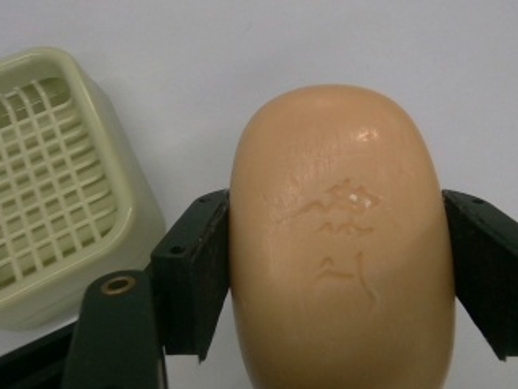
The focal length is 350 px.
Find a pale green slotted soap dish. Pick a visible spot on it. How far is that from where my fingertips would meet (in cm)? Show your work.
Where the fingertips would meet: at (329, 218), depth: about 11.4 cm
Pale green slotted soap dish: at (60, 221), depth: about 16.2 cm
Forward = object depth - fingertip depth = 16.2 - 11.4 = 4.8 cm
Right of the fingertips: about -12.0 cm
Down from the fingertips: about 0.5 cm
Straight-line distance = sqrt(forward^2 + right^2 + down^2) = sqrt(4.8^2 + (-12.0)^2 + 0.5^2) = 12.9 cm
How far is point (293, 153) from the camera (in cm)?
8.3
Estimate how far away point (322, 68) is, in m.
0.214
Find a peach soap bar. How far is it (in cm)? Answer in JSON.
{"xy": [343, 282], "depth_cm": 7.5}
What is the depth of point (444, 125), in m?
0.201
